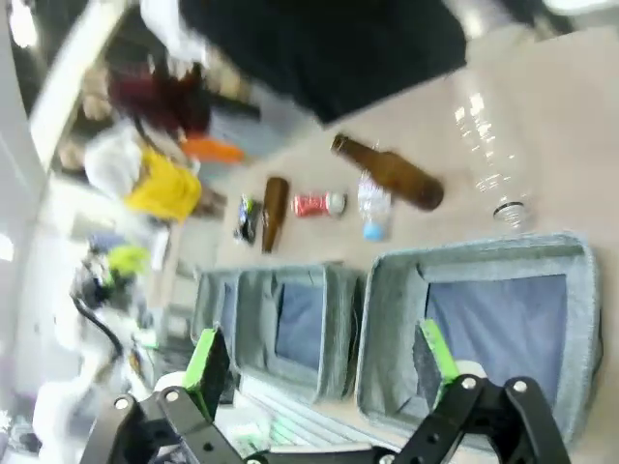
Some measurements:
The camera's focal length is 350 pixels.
the spot at (x=338, y=335) distance to camera: 51.9 cm
distant one of the spot at (x=24, y=306), the red can near (x=311, y=203): the spot at (x=24, y=306)
the spot at (x=443, y=226) depth estimate: 48.1 cm
the spot at (x=431, y=374) camera range: 11.1 cm
depth reading for the spot at (x=206, y=275): 103.4 cm
the spot at (x=137, y=376) vs the spot at (x=324, y=351) depth delta: 170.8 cm
